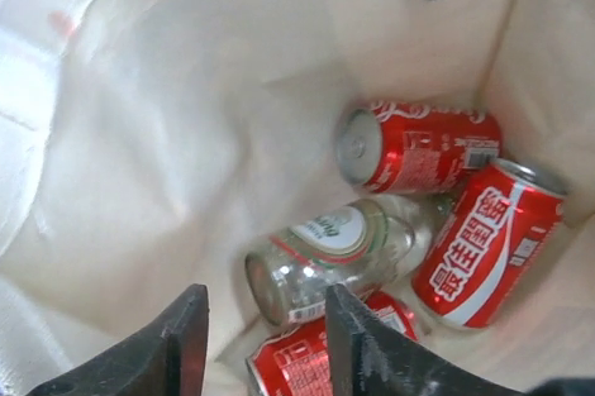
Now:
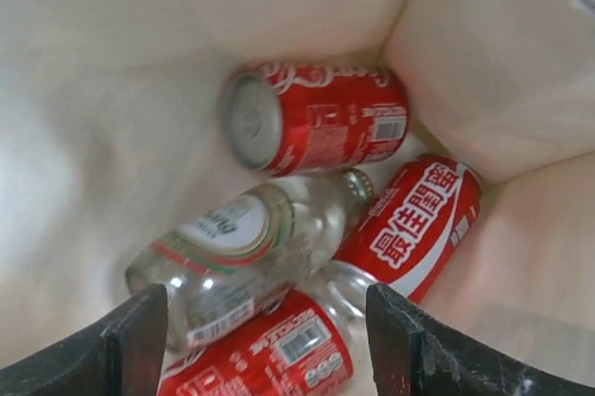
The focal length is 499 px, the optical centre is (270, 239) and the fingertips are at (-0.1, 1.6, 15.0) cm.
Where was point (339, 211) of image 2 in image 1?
[426, 230]
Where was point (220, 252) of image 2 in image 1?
[324, 250]
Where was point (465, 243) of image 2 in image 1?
[537, 265]
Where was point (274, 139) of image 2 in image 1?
[374, 160]
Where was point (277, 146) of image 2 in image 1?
[377, 165]
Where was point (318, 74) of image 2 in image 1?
[416, 108]
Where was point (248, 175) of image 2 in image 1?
[352, 189]
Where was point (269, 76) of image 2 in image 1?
[374, 109]
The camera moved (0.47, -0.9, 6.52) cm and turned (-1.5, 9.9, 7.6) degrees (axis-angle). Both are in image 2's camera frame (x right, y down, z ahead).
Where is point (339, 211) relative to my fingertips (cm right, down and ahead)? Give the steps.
In image 1: (426, 230)
Lens distortion: small
Corrected for the turn = (426, 230) rotated by (1.5, -9.9, -7.6) degrees = (332, 203)
Parallax in y = 203 - 211 = -8 px, too small to triangulate
Depth by eye ~ 30.5 cm
Right of the camera = (x - centre x) * depth / focal length = (339 - 270) * 30.5 / 499 = 4.2 cm
Down from the camera = (y - centre y) * depth / focal length = (211 - 239) * 30.5 / 499 = -1.7 cm
Offset = (right, down, depth) - fingertips = (4.2, -1.7, 30.5) - (-0.1, 1.6, 15.0) = (4.3, -3.3, 15.5) cm
If I closed now, would that point be between the fingertips? no
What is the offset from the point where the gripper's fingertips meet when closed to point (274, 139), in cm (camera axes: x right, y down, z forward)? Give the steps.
In image 1: (374, 160)
Lens distortion: small
Corrected for the turn = (374, 160) rotated by (1.5, -9.9, -7.6) degrees = (275, 141)
Parallax in y = 141 - 139 = 2 px, too small to triangulate
Depth by eye ~ 27.6 cm
Right of the camera = (x - centre x) * depth / focal length = (274 - 270) * 27.6 / 499 = 0.2 cm
Down from the camera = (y - centre y) * depth / focal length = (139 - 239) * 27.6 / 499 = -5.5 cm
Offset = (right, down, depth) - fingertips = (0.2, -5.5, 27.6) - (-0.1, 1.6, 15.0) = (0.3, -7.1, 12.6) cm
If I closed now, would that point be between the fingertips? no
